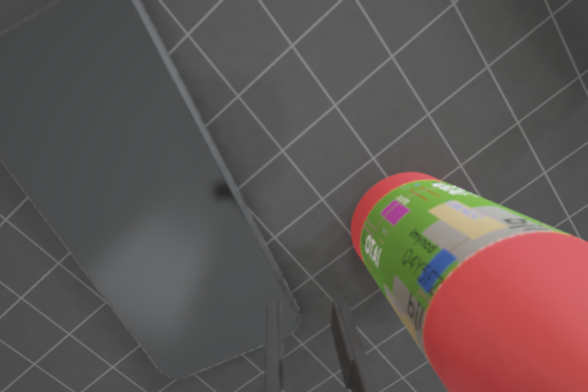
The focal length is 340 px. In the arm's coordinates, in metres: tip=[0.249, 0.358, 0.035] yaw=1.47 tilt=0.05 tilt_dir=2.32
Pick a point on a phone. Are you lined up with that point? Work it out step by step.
Phone: pixel (128, 178)
Spot straight below the gripper: (291, 247)
Error right in the image ≈ -0.063 m
Error up in the image ≈ 0.033 m
Image right, in the arm's axes = (cos(yaw), sin(yaw)) = (cos(1.47), sin(1.47)) = (0.101, 0.995)
Image up, in the arm's axes = (-sin(yaw), cos(yaw)) = (-0.995, 0.101)
Move = error right · image right + error up · image up = -0.063 · (0.101, 0.995) + 0.033 · (-0.995, 0.101) = (-0.039, -0.059) m
New position = tip + move = (0.249, 0.358) + (-0.039, -0.059) = (0.210, 0.299) m
Length of the move = √((-0.039)² + (-0.059)²) = 0.071 m
Lined up (within 0.02 m)? 0.071 ≥ 0.02, so no
